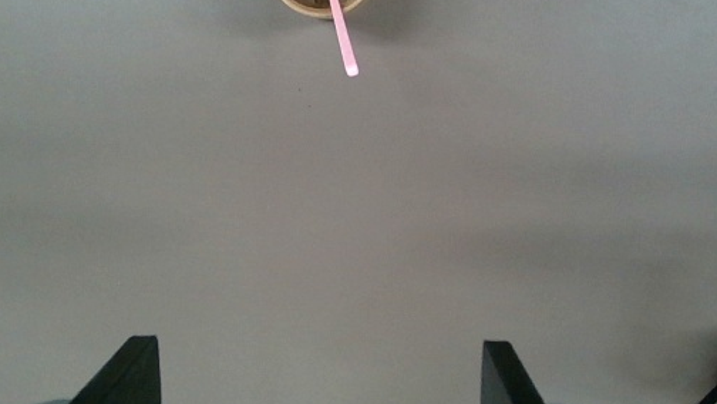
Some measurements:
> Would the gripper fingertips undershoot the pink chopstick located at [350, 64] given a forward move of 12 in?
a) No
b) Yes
a) No
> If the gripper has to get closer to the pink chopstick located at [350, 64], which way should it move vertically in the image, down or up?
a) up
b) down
a) up
